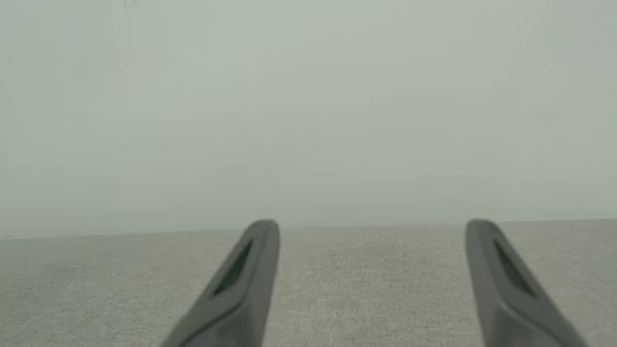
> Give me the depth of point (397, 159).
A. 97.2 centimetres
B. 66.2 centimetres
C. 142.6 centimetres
B
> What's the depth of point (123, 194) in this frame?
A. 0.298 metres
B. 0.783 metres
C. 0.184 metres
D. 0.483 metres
B
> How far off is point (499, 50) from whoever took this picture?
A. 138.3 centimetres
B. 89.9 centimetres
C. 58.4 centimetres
C
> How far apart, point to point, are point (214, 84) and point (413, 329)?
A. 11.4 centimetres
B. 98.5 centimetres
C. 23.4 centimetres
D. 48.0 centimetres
D
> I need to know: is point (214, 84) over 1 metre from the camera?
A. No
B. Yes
A
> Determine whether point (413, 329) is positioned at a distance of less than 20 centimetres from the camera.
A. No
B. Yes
A
